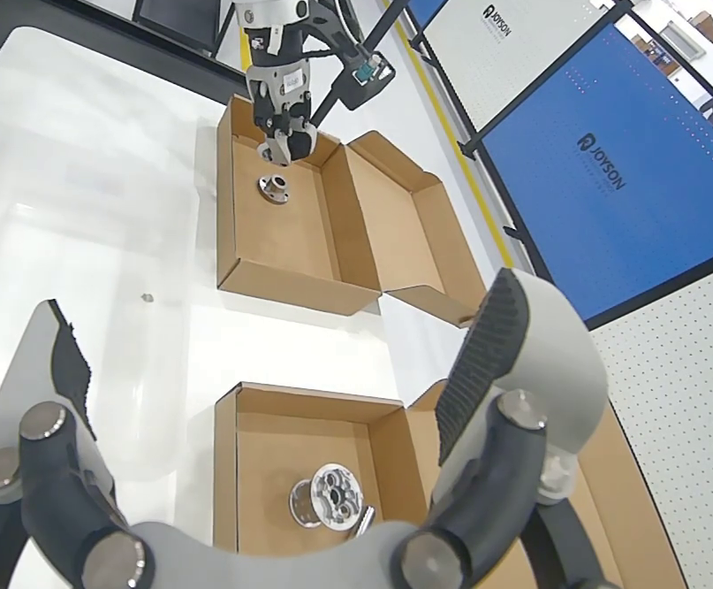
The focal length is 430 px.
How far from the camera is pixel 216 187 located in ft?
1.80

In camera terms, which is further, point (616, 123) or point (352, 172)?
point (616, 123)

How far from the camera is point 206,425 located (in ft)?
1.38

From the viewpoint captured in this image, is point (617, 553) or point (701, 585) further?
point (701, 585)

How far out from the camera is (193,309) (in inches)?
18.32

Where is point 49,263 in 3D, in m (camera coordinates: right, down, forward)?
(-0.309, -0.028, 0.384)

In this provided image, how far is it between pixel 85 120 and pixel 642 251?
2.33 metres

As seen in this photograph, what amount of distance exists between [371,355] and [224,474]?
0.28m

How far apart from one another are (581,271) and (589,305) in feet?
0.55

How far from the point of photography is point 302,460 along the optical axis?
0.47 metres

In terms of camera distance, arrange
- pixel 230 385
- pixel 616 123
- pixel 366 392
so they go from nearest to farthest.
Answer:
pixel 230 385, pixel 366 392, pixel 616 123

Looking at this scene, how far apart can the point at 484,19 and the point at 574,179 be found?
56.70 inches

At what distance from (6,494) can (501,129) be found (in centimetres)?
297.9

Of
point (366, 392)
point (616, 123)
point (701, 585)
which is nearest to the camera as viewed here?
point (366, 392)

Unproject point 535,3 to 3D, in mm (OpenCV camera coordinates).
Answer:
(1181, -1886, 2661)

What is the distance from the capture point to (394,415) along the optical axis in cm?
50.4

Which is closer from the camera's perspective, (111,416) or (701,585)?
(111,416)

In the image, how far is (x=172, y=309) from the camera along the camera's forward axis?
1.474 ft

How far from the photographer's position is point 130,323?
414mm

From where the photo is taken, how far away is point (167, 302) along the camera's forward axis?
0.45m

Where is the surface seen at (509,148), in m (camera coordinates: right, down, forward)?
(0.919, -0.882, 2.604)

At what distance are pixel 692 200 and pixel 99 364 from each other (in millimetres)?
2417

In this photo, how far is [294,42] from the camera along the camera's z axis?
1.361ft
